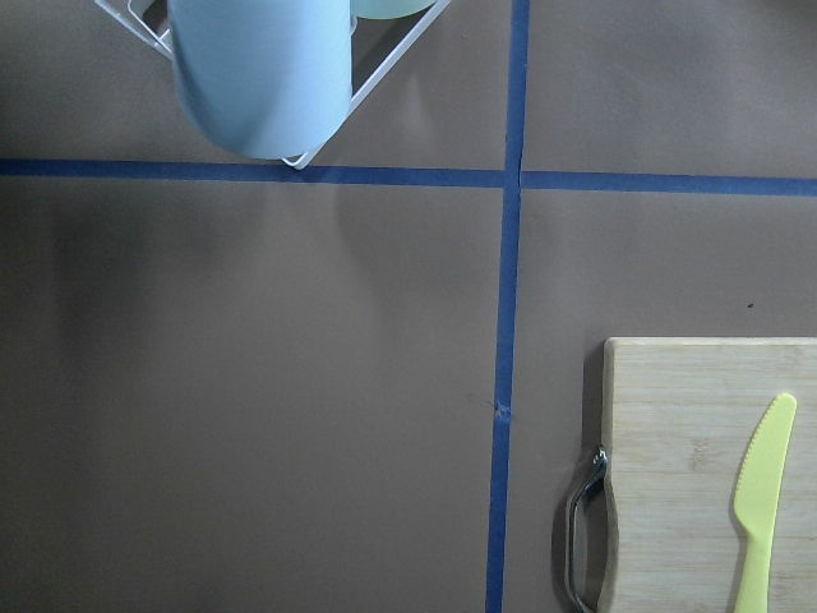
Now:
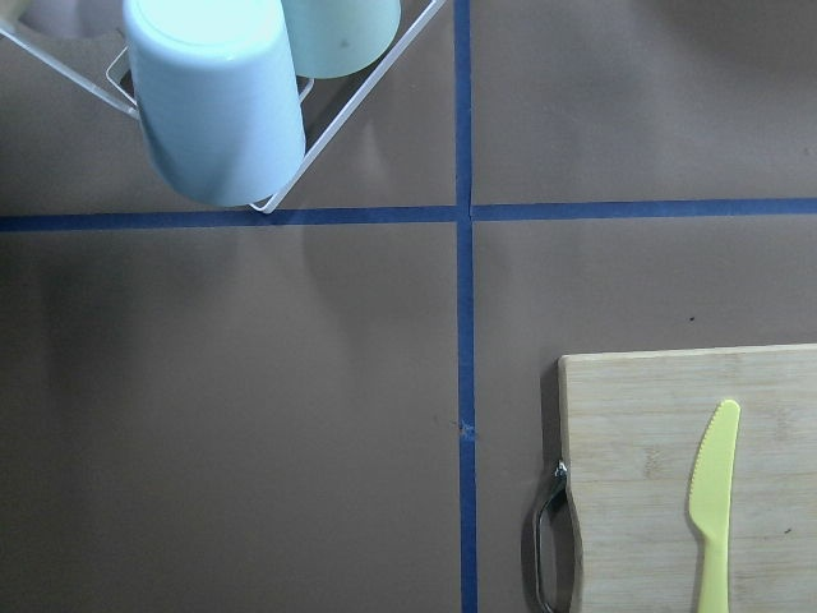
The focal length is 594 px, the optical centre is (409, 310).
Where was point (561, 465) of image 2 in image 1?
[601, 453]
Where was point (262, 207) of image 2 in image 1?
[294, 162]
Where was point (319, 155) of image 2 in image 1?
[358, 107]
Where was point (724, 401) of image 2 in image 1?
[780, 395]
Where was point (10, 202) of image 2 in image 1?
[20, 144]
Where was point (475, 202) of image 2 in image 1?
[525, 167]
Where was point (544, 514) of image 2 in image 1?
[579, 502]
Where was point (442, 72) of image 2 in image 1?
[497, 21]
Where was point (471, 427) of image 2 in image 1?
[507, 408]
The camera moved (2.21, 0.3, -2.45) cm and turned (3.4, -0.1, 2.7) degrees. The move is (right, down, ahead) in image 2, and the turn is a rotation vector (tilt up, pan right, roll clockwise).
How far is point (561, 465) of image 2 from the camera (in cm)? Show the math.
In image 1: (601, 453)
Lens distortion: small
With the camera's turn undone = (601, 453) rotated by (-3.4, 0.1, -2.7) degrees = (613, 482)
Parallax in x = 613 − 561 = 52 px
Pixels from centre = 613 − 409 = 204 px
Depth = (focal length × move right − pixels from centre × move ahead) ÷ parallax = (594 × 2.21 − 204 × (-2.45)) ÷ 52 = (1312.74 − (-499.8)) ÷ 52 = 1812.54 ÷ 52 = 34.9 cm
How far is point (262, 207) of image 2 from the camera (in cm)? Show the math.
In image 1: (294, 162)
Lens distortion: small
With the camera's turn undone = (294, 162) rotated by (-3.4, 0.1, -2.7) degrees = (291, 204)
Parallax in x = 291 − 262 = 29 px
Pixels from centre = 291 − 409 = -118 px
Depth = (focal length × move right − pixels from centre × move ahead) ÷ parallax = (594 × 2.21 − (-118) × (-2.45)) ÷ 29 = (1312.74 − 289.1) ÷ 29 = 1023.64 ÷ 29 = 35.3 cm
